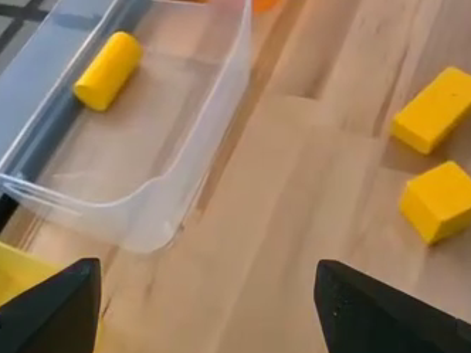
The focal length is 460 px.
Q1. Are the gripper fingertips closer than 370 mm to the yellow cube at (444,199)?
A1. Yep

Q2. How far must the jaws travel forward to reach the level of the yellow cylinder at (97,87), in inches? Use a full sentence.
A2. The approach-axis offset between the TCP and the yellow cylinder at (97,87) is 11 in.

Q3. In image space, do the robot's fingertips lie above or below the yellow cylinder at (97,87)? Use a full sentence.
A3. The robot's fingertips appear below the yellow cylinder at (97,87) in the frame.

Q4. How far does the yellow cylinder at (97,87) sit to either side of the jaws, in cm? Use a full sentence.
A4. The lateral move that lines the hand up with the yellow cylinder at (97,87) is 7 cm to the left.

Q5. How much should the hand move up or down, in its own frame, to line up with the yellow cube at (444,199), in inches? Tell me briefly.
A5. It's 1 in down.

